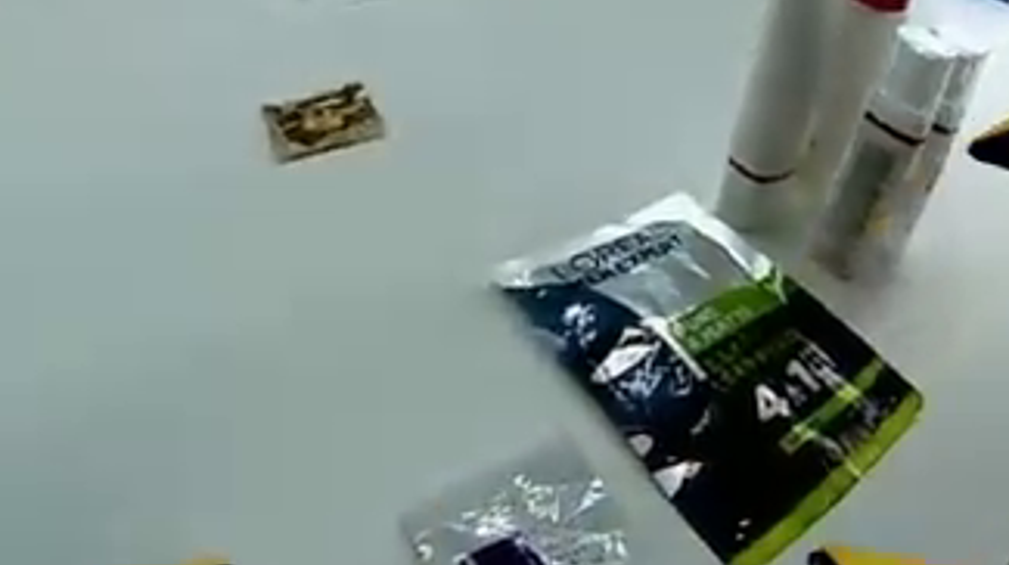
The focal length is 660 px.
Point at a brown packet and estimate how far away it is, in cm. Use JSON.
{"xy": [327, 122], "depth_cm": 36.8}
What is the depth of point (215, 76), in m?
0.413
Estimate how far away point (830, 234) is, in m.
0.284
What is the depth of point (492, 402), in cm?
23.4
